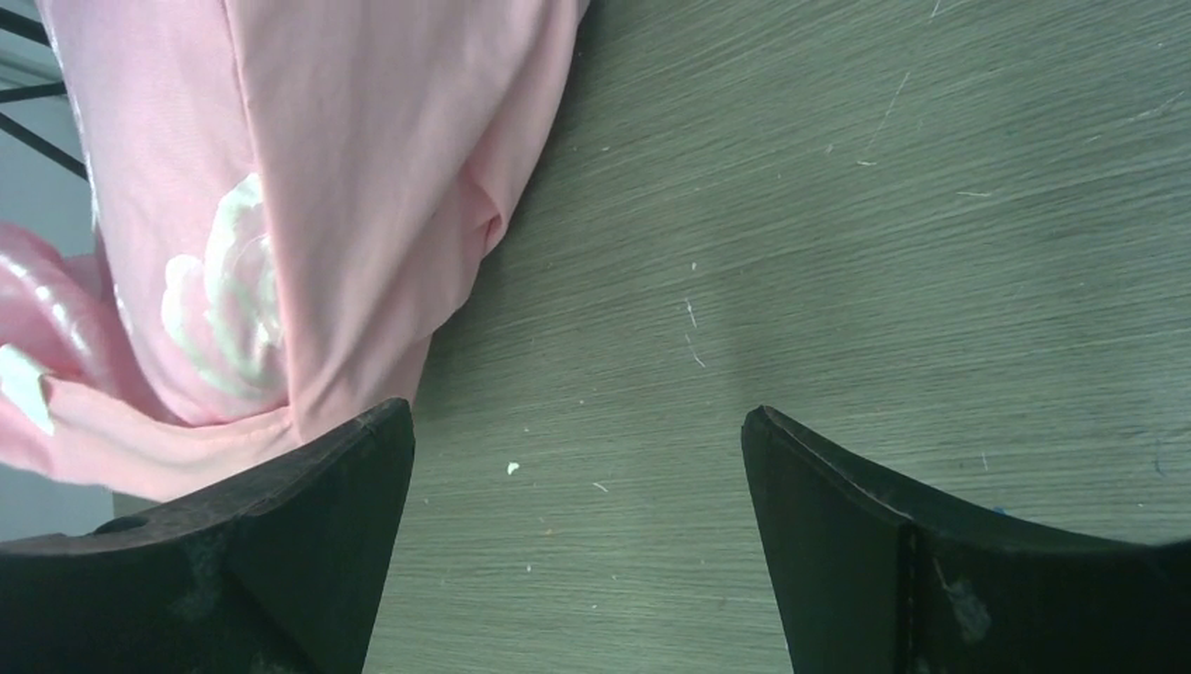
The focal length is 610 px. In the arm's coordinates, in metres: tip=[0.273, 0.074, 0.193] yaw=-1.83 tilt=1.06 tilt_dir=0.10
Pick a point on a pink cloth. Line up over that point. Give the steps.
Pink cloth: pixel (325, 181)
Going straight down, the gripper lands at: (773, 404)
Gap right in the picture ~ -0.150 m
Gap up in the picture ~ 0.097 m
Picture right, in the arm's axes = (cos(yaw), sin(yaw)) = (cos(-1.83), sin(-1.83)) = (-0.256, -0.967)
Picture up, in the arm's axes = (-sin(yaw), cos(yaw)) = (0.967, -0.256)
Move = gap right * picture right + gap up * picture up = -0.150 * (-0.256, -0.967) + 0.097 * (0.967, -0.256) = (0.132, 0.120) m
Goal = tip + move = (0.273, 0.074) + (0.132, 0.120) = (0.405, 0.194) m
Length of the move = sqrt(0.132**2 + 0.120**2) = 0.178 m
Already lined up (within 0.02 m)? 0.178 >= 0.02, so no
